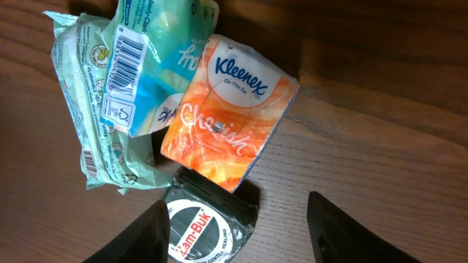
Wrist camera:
Operator: Which would a vertical shutter slit moving right-to-left across the frame expose first, the barcoded teal packet near 159,29 or the orange Kleenex pack near 241,92?
Robot: the orange Kleenex pack
Operator: Pulling a blind down over this picture from the top, which disappears first: the green packet near 118,158 or the orange Kleenex pack near 241,92?
Robot: the orange Kleenex pack
Operator: Scanning the image from right to left, is the green packet near 118,158 passed before the orange Kleenex pack near 241,92?
Robot: no
